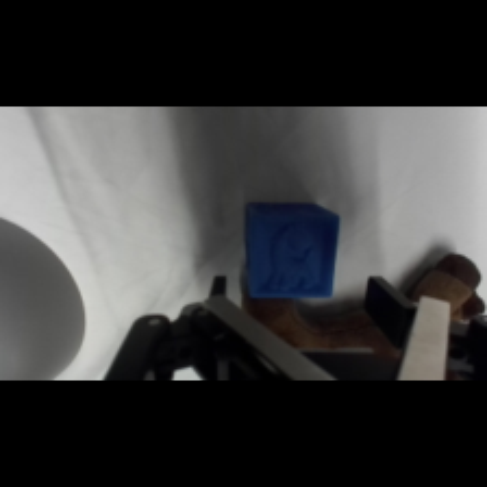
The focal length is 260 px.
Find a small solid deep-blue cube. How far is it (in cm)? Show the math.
Position in the image: (292, 248)
Opposite edges: (246, 250), (335, 250)
Span in pixels = 335 - 246 = 89 px
Actual span ~ 5.7 cm
Distance from the camera = focal length * actual span / span in pixels = 260 * 5.7 / 89 = 16.7 cm
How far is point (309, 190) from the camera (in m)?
0.206
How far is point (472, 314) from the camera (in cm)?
21.2
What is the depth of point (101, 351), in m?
0.242
